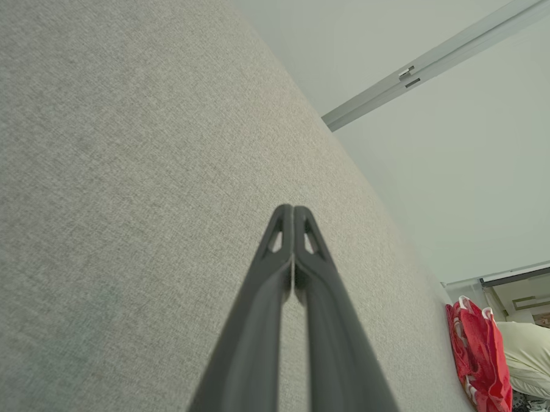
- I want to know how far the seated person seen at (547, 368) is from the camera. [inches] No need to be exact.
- 72 inches
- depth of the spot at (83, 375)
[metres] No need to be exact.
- 0.13 metres
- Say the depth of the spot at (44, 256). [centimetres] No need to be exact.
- 13 centimetres
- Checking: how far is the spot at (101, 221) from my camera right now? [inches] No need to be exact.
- 6 inches
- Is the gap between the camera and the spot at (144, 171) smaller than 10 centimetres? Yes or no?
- no
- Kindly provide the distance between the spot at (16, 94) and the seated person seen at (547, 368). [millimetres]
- 2796 millimetres
